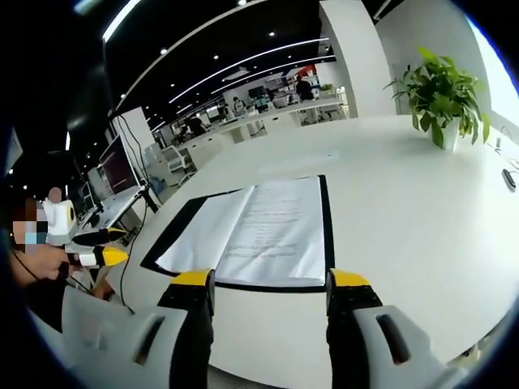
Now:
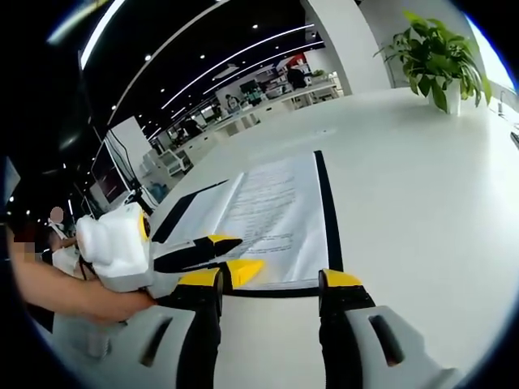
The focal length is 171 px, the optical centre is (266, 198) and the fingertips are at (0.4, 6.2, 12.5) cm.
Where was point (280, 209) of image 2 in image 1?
[288, 224]
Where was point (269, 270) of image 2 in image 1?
[277, 270]
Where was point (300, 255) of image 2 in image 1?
[302, 261]
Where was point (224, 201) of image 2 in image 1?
[237, 209]
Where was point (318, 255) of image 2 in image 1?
[317, 261]
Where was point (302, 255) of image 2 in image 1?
[304, 261]
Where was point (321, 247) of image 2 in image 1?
[320, 256]
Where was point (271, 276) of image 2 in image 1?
[278, 276]
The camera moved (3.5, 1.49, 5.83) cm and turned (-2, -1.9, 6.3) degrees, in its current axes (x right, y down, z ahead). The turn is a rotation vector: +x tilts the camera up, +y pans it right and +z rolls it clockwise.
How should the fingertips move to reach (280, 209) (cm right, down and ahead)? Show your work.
Match in image 1: (288, 224)
Lens distortion: too large to triangulate
Depth by eye ≈ 26.1 cm
Right of the camera = (x - centre x) · depth / focal length = (280 - 266) · 26.1 / 171 = 2.1 cm
Down from the camera = (y - centre y) · depth / focal length = (209 - 198) · 26.1 / 171 = 1.7 cm
From the fingertips = (right, down, depth) - fingertips = (2.1, 1.7, 26.1) - (0.4, 6.2, 12.5) = (1.7, -4.5, 13.6) cm
Between the fingers? no
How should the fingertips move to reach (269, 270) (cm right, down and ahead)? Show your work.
Match in image 1: (277, 270)
Lens distortion: too large to triangulate
Depth by eye ≈ 17.9 cm
Right of the camera ≈ 0.3 cm
Down from the camera ≈ 8.1 cm
From the fingertips = (right, down, depth) - fingertips = (0.3, 8.1, 17.9) - (0.4, 6.2, 12.5) = (-0.1, 1.9, 5.4) cm
Between the fingers? no
